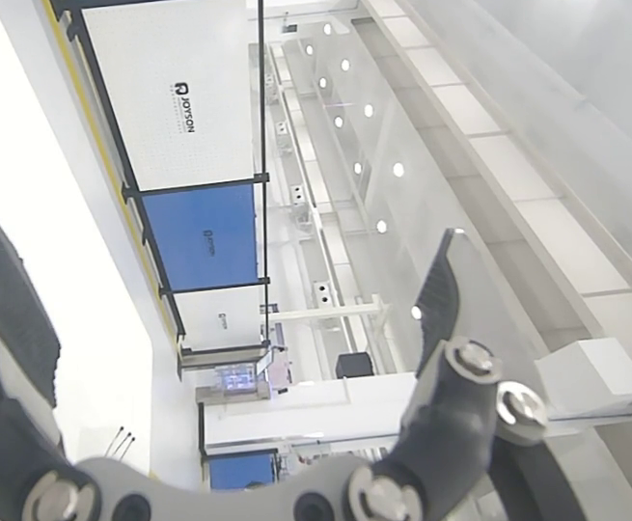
How far away from the viewer does pixel (x=567, y=323) sit?
1: 694 cm
2: 384 cm
=> 2
Which is further off, pixel (x=317, y=330) or pixel (x=601, y=477)?
1: pixel (x=601, y=477)
2: pixel (x=317, y=330)
=> 2
Am I right that pixel (x=606, y=298) is closer to the camera than pixel (x=453, y=106), or not?
1: Yes
2: No
=> 1
If I'm looking through this camera, how far away is pixel (x=478, y=211)?
1: 944 cm
2: 1979 cm
3: 4150 cm
4: 450 cm
=> 4
Distance, pixel (x=478, y=211) to pixel (x=601, y=477)?
1: 217 cm
2: 129 cm
3: 617 cm
4: 366 cm
=> 1
